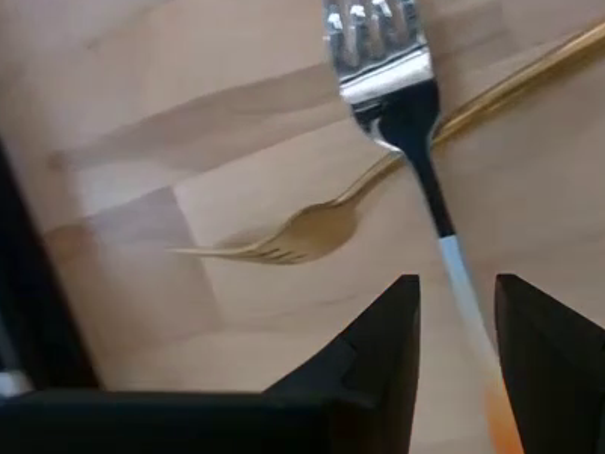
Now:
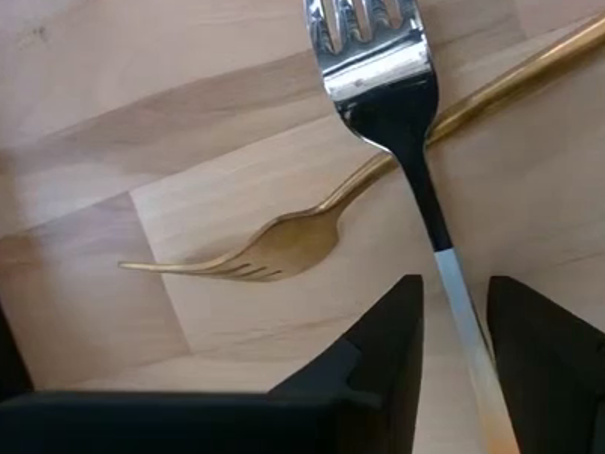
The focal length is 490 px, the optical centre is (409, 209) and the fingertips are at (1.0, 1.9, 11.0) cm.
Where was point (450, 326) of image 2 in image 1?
[453, 302]
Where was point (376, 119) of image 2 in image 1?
[386, 122]
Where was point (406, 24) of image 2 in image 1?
[412, 39]
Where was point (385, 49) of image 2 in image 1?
[394, 60]
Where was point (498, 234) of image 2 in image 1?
[499, 222]
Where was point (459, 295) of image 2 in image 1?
[460, 274]
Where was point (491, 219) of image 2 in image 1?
[492, 209]
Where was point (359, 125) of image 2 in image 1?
[371, 128]
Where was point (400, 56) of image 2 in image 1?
[407, 66]
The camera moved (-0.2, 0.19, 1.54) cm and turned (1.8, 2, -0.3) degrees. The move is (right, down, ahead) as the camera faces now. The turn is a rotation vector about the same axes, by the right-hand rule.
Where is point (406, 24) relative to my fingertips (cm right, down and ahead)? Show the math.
Same point in image 1: (412, 39)
Lens distortion: small
Corrected for the turn = (412, 39) rotated by (-1.8, -2, 0.3) degrees = (396, 56)
Disparity in y = 56 - 24 = 32 px
Pixels from centre = 56 - 209 = -153 px
Depth = (focal length * move down - pixels from centre * move ahead) / disparity = (490 * 0.19 - (-153) * 1.54) / 32 = (93.1 - (-235.62)) / 32 = 328.72 / 32 = 10.3 cm
Right of the camera = (x - centre x) * depth / focal length = (406 - 409) * 10.3 / 490 = -0.1 cm
Down from the camera = (y - centre y) * depth / focal length = (24 - 209) * 10.3 / 490 = -3.9 cm
Offset = (right, down, depth) - fingertips = (-0.1, -3.9, 10.3) - (1.0, 1.9, 11.0) = (-1.1, -5.8, -0.7) cm
Would closing now pinch that exact spot? no
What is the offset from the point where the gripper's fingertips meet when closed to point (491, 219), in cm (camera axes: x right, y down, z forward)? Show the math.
Same point in image 1: (492, 209)
Lens distortion: small
Corrected for the turn = (492, 209) rotated by (-1.8, -2, 0.3) degrees = (474, 225)
Disparity in x = 474 - 491 = -17 px
Pixels from centre = 474 - 409 = 65 px
Depth = (focal length * move right - pixels from centre * move ahead) / disparity = (490 * (-0.2) - 65 * 1.54) / (-17) = (-98 - 100.1) / (-17) = -198.1 / (-17) = 11.7 cm
Right of the camera = (x - centre x) * depth / focal length = (491 - 409) * 11.7 / 490 = 2.0 cm
Down from the camera = (y - centre y) * depth / focal length = (219 - 209) * 11.7 / 490 = 0.2 cm
Offset = (right, down, depth) - fingertips = (2.0, 0.2, 11.7) - (1.0, 1.9, 11.0) = (1.0, -1.7, 0.7) cm
Would closing now pinch that exact spot? maybe
